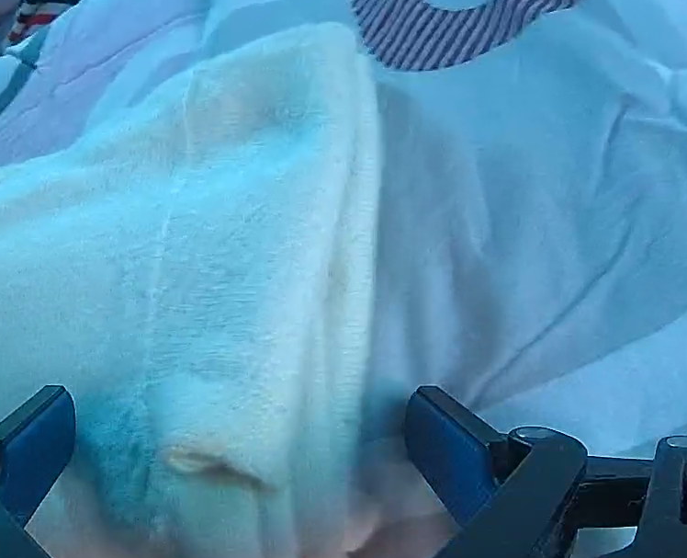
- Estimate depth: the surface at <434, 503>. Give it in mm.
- From where the picture was taken, the surface at <434, 503> is about 139 millimeters away.
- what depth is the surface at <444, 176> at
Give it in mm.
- Measured from the camera, the surface at <444, 176> is 194 millimeters away.
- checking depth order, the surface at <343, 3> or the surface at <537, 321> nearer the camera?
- Comparing the surface at <343, 3> with the surface at <537, 321>, the nearer to the camera is the surface at <537, 321>.
